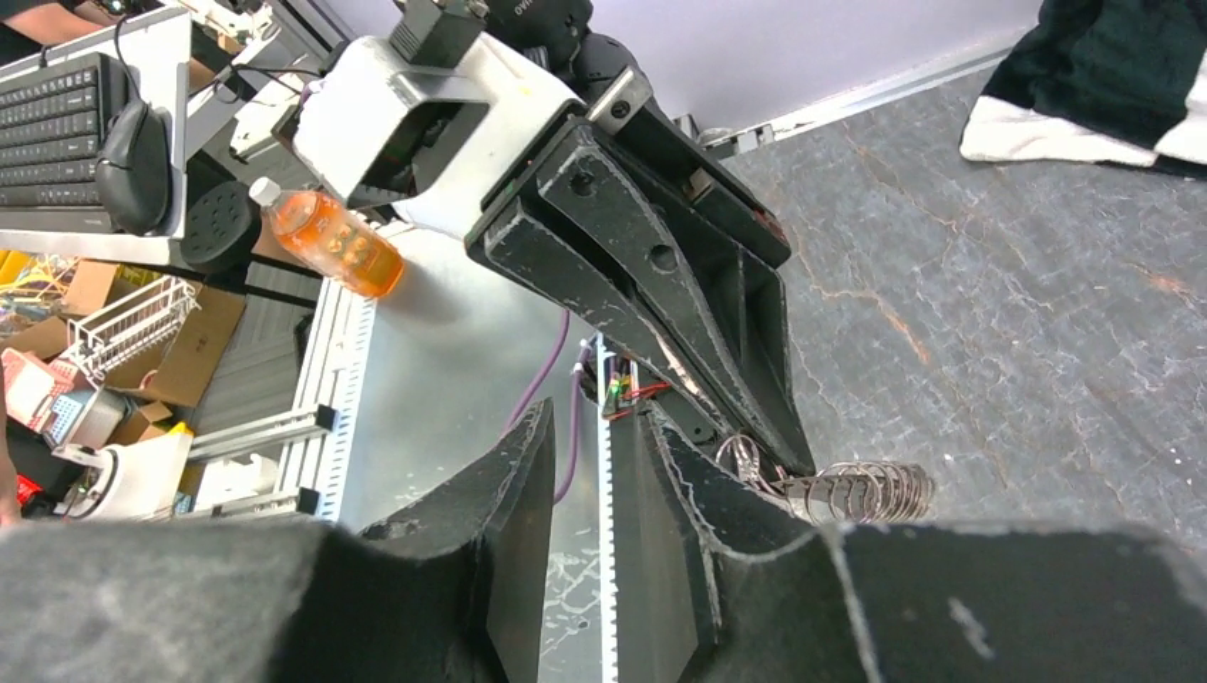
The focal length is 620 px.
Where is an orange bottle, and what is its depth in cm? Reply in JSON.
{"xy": [320, 231], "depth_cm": 74.0}
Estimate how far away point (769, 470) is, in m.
0.19
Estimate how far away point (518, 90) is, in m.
0.18
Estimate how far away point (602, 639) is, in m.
0.51
